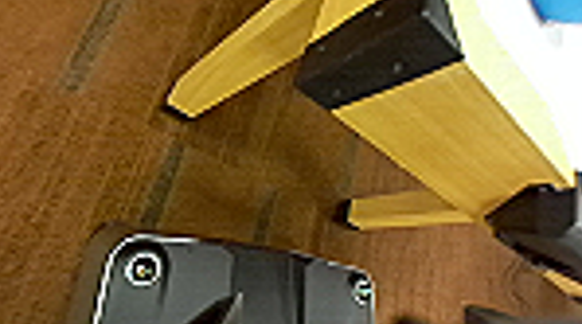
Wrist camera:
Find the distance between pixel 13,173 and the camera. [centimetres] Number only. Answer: 75.2
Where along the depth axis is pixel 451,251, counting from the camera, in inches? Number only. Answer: 64.6
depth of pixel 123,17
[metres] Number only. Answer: 0.937
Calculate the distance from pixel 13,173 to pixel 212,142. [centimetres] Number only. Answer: 46.6
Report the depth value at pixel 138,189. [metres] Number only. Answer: 0.887
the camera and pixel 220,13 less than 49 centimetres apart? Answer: No.
